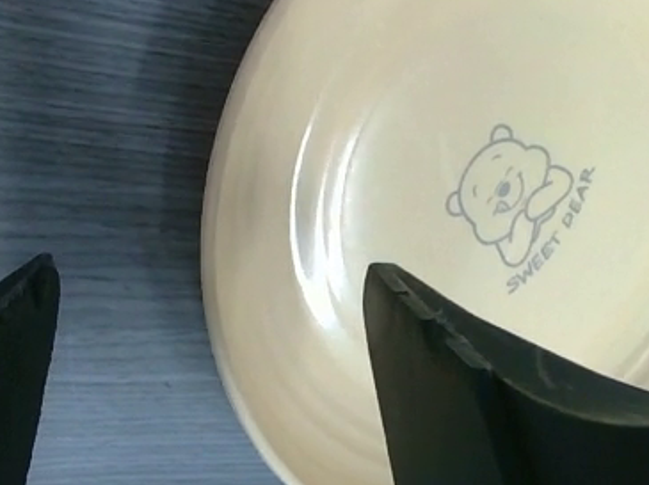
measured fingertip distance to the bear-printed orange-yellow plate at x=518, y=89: 0.099 m.
